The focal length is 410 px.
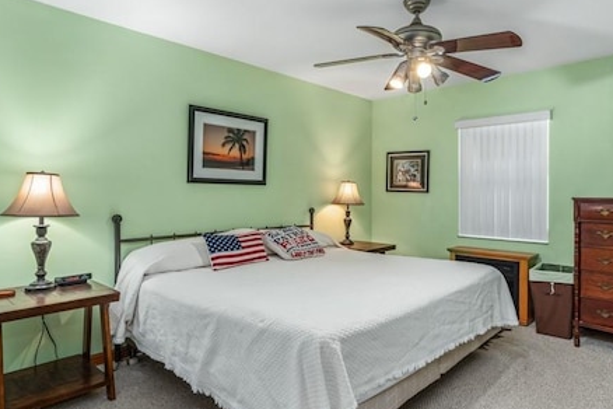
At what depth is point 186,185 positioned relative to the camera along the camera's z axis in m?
3.75

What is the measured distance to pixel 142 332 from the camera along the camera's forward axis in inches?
114

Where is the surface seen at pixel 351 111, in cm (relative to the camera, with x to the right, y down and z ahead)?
(60, -120, 518)

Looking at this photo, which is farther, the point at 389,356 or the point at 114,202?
the point at 114,202

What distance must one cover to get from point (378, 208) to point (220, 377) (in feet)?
12.1

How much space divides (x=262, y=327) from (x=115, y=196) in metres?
1.97

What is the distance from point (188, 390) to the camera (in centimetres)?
279

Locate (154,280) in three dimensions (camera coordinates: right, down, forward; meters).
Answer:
(-1.00, 0.51, 2.93)

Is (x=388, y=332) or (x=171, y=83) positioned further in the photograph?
(x=171, y=83)

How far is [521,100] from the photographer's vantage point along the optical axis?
402cm

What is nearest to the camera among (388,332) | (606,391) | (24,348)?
(388,332)

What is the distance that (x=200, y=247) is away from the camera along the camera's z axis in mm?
3397

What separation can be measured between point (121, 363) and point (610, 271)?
384cm

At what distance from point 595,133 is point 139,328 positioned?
4.14 meters

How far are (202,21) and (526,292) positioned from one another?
372 centimetres

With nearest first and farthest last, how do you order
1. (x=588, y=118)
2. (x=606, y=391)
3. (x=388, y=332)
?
(x=388, y=332) < (x=606, y=391) < (x=588, y=118)

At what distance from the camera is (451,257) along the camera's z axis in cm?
435

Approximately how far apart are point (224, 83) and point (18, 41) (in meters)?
1.53

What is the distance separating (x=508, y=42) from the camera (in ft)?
7.16

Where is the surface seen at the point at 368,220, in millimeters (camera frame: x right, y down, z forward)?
(866, 213, 5505)

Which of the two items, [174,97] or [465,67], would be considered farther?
[174,97]

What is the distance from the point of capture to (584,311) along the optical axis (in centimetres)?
321

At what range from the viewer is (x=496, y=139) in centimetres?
424
